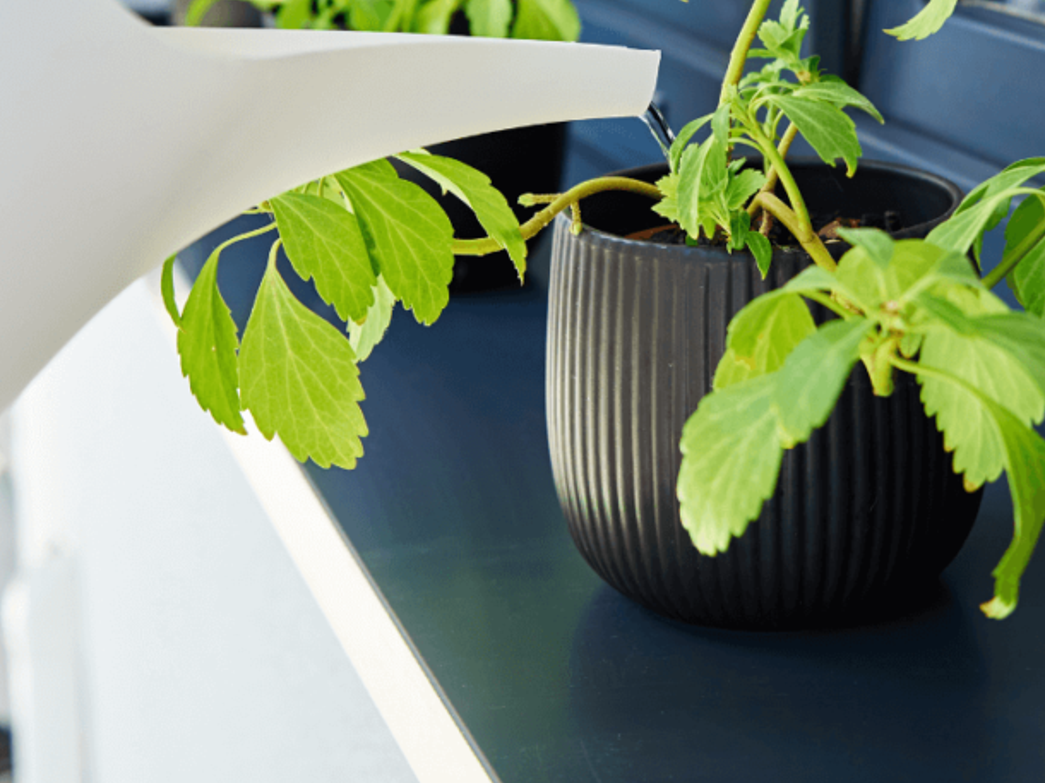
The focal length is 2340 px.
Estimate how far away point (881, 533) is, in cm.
72.7
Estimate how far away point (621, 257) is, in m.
0.731
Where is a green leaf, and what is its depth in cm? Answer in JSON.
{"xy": [758, 434], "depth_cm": 55.7}
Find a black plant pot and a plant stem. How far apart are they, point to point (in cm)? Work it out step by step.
Black plant pot: pixel (658, 377), depth ≈ 72.4 cm
Plant stem: pixel (554, 208), depth ≈ 74.7 cm
Offset across the image ≈ 6.1 cm
Depth offset = 74.7 - 72.4 = 2.3 cm
Distance = √(offset across the image² + depth offset²) = √(6.1² + 2.3²) = 6.5 cm
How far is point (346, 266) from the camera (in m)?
0.631
